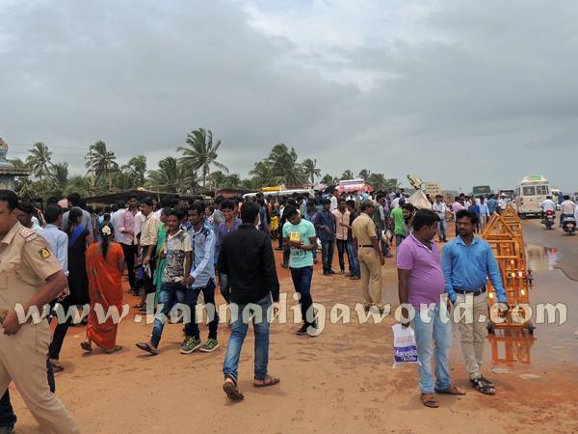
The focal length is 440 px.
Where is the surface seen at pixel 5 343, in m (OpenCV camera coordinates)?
(-1.78, 0.79, 2.69)

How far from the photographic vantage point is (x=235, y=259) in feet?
14.4

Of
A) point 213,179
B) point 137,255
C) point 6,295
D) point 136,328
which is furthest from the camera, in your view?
point 213,179

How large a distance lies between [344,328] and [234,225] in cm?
228

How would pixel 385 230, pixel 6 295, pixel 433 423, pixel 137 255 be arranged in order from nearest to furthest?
pixel 6 295 → pixel 433 423 → pixel 137 255 → pixel 385 230

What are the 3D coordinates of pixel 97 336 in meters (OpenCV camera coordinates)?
(-2.44, 1.51, 5.52)

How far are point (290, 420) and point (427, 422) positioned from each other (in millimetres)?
1125

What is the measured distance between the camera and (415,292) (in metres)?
4.06

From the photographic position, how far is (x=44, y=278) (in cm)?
282

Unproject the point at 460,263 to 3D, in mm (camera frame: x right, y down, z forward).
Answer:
(1662, 454, 4363)

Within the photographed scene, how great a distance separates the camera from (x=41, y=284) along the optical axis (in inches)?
116

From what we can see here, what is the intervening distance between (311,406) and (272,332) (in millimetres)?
2481

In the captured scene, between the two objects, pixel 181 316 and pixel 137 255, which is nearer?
pixel 181 316

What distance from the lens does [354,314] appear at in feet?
24.3

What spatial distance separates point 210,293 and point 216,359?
0.80 metres

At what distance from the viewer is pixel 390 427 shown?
363 centimetres

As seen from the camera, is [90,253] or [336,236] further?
[336,236]

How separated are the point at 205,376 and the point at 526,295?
15.3ft

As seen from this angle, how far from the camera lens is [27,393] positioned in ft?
9.04

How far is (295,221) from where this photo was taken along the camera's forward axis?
22.0ft

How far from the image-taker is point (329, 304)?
27.1 feet

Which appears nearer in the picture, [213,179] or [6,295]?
[6,295]

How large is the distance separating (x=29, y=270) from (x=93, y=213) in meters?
11.9
